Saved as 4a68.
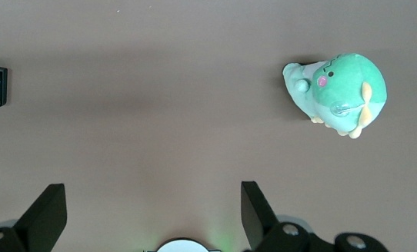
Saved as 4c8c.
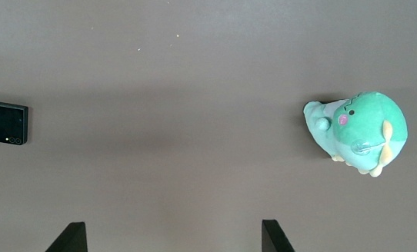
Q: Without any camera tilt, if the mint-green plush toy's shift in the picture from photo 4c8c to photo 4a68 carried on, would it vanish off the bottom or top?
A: top
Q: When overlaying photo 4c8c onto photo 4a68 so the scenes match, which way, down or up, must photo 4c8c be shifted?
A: up
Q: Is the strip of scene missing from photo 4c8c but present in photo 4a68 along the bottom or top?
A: bottom
